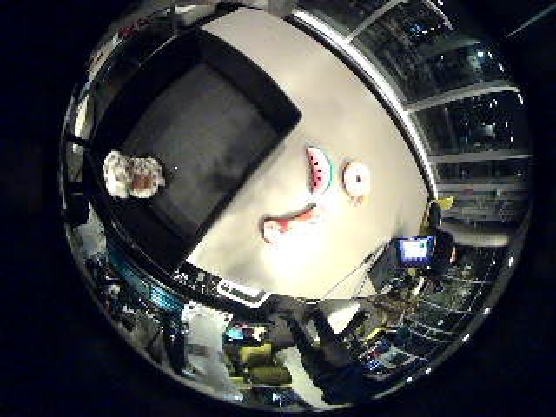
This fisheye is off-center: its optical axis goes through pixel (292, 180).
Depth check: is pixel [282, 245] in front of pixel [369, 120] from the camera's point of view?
yes
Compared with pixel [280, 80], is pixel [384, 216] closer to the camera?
no
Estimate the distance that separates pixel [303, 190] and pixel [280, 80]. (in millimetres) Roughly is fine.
approx. 358 mm
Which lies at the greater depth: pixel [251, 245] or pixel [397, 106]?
pixel [397, 106]
